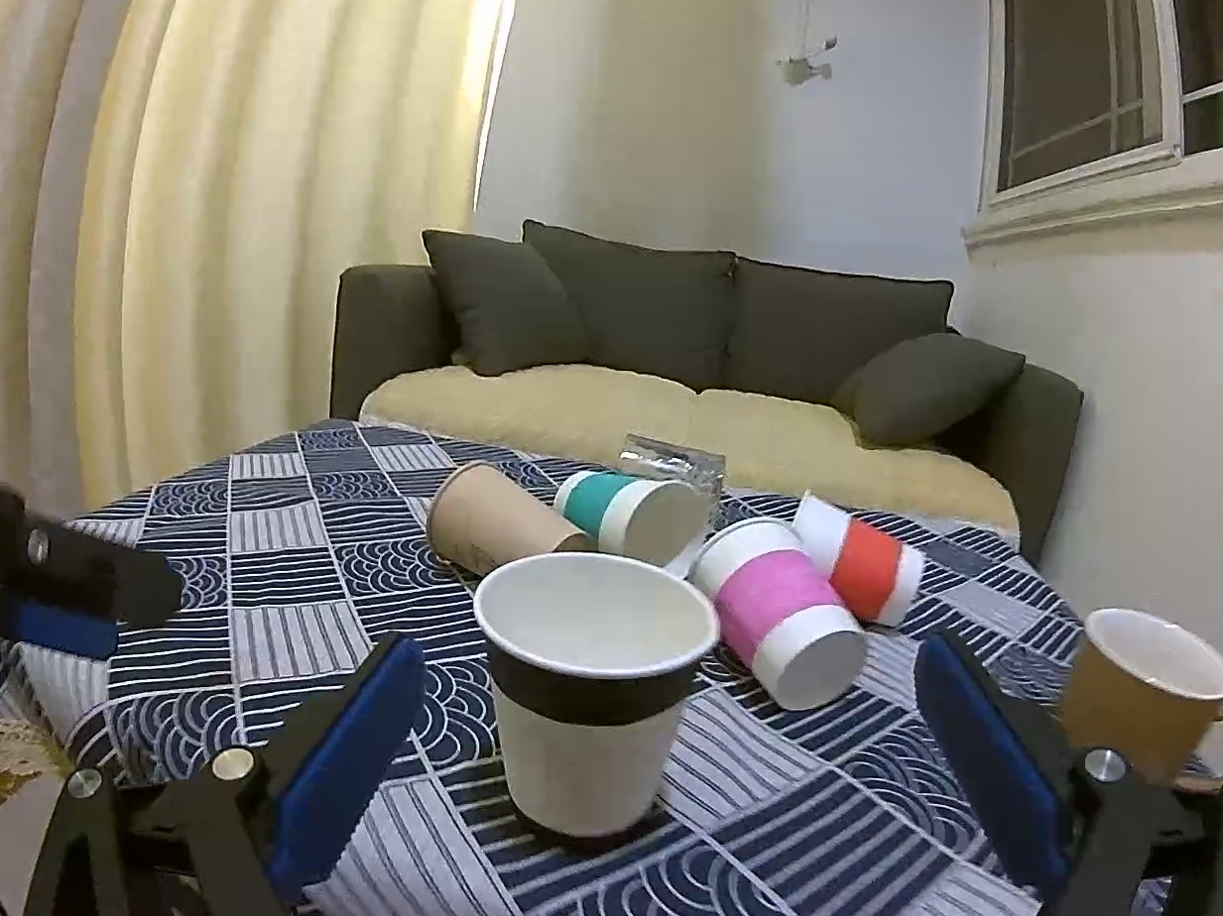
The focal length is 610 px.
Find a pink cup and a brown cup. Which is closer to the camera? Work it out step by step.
Pink cup: pixel (783, 607), depth: about 28.8 cm
Brown cup: pixel (495, 527), depth: about 34.5 cm
Comparison: 28.8 < 34.5
Closer: pink cup
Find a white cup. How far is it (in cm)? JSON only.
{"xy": [589, 706], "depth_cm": 16.1}
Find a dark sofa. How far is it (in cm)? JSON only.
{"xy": [673, 329], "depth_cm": 140.1}
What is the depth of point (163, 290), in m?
0.712
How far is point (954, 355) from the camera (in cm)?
101.5
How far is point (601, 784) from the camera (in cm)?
17.5
